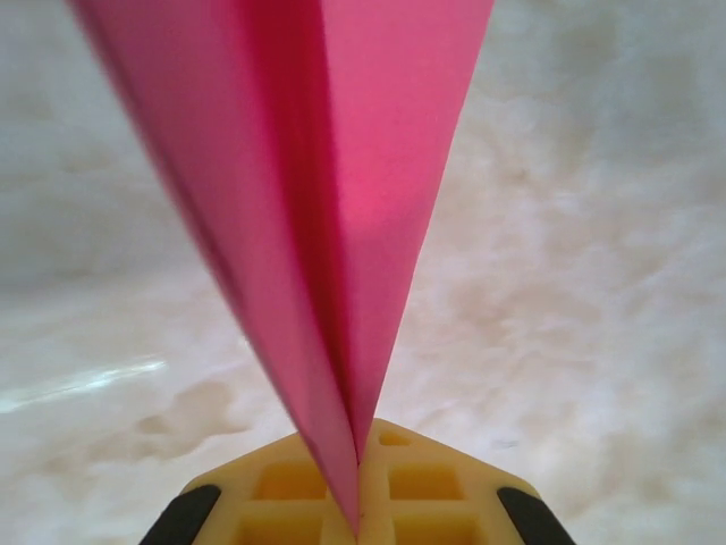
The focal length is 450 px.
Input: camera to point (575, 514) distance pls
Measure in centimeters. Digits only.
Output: 25.5
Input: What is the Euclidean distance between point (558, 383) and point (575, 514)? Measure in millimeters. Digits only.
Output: 76
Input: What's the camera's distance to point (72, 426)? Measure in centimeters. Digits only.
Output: 17.5
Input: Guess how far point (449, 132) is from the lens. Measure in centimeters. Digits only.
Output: 24.8
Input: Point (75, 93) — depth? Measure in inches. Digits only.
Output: 7.3
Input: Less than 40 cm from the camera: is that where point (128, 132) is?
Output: yep
